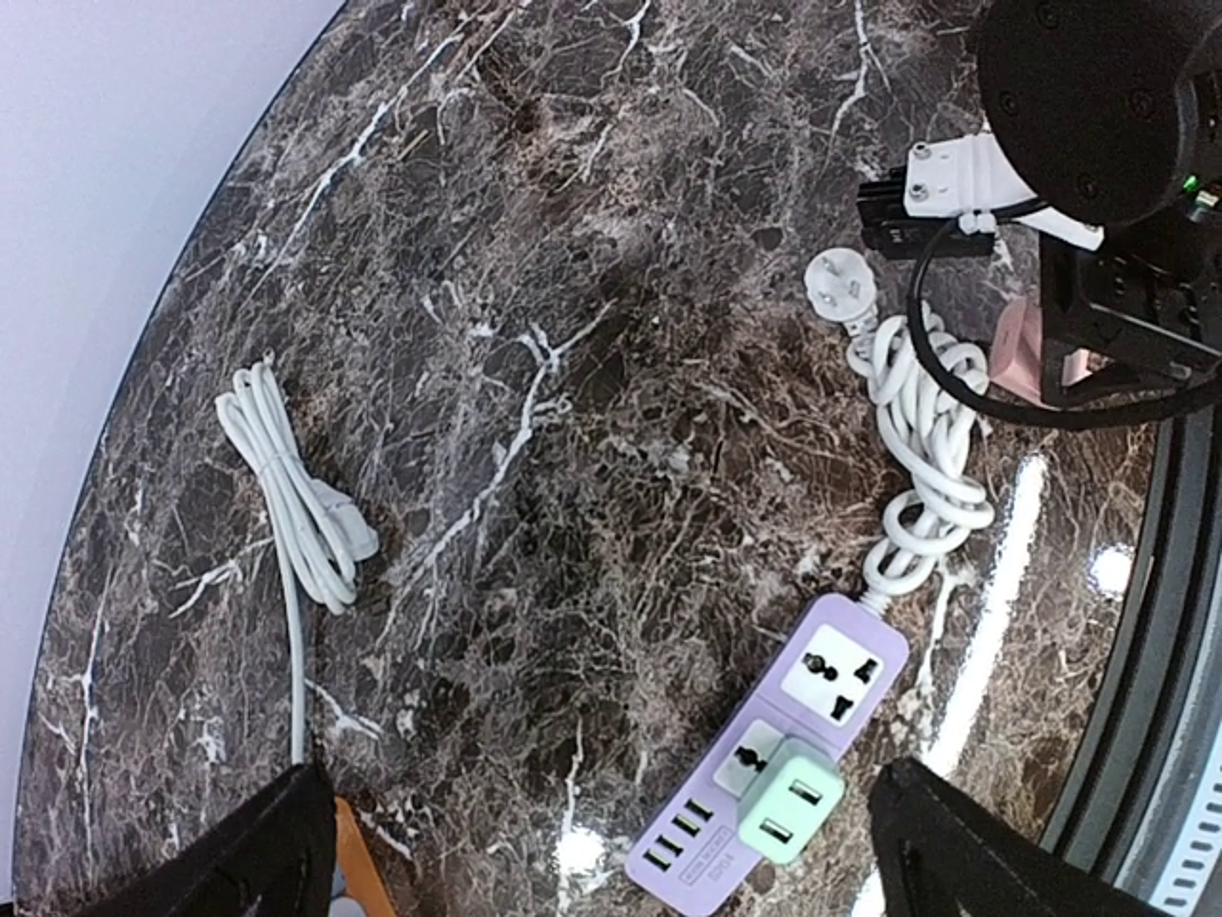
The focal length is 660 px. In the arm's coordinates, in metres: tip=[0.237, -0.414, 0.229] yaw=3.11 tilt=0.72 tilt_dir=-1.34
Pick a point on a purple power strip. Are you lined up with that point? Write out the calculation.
Purple power strip: at (690, 858)
Going straight down, the gripper lands at: (711, 691)
Offset right in the picture ≈ -0.009 m
Offset up in the picture ≈ -0.073 m
Picture right, in the arm's axes = (cos(yaw), sin(yaw)) = (cos(3.11), sin(3.11)) = (-1.000, 0.032)
Picture up, in the arm's axes = (-sin(yaw), cos(yaw)) = (-0.032, -1.000)
Move = offset right × picture right + offset up × picture up = -0.009 × (-1.000, 0.032) + (-0.073) × (-0.032, -1.000) = (0.011, 0.073) m
New position = tip + move = (0.237, -0.414) + (0.011, 0.073) = (0.248, -0.341) m
Length of the move = √(0.011² + 0.073²) = 0.074 m
Lined up (within 0.02 m)? 0.074 ≥ 0.02, so no
